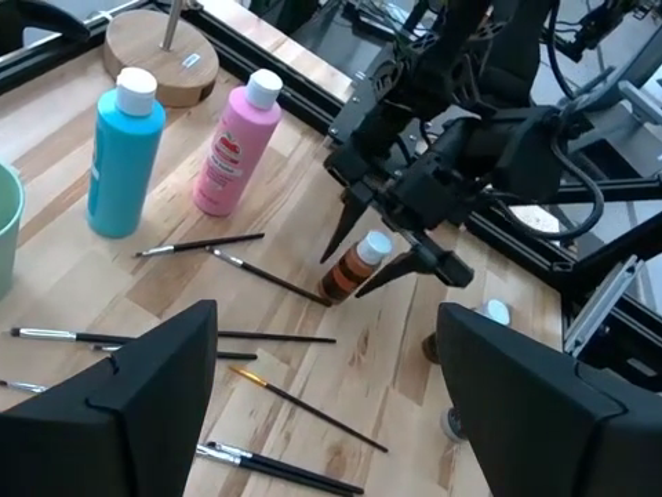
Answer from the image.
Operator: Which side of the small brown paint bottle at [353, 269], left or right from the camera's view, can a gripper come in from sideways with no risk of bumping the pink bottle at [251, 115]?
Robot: right
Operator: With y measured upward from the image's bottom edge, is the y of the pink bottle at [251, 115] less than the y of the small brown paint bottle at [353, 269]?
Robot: no
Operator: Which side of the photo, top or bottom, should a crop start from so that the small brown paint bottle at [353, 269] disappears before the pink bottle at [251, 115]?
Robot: bottom
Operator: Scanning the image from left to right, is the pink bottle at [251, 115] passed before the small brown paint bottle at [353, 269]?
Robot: yes
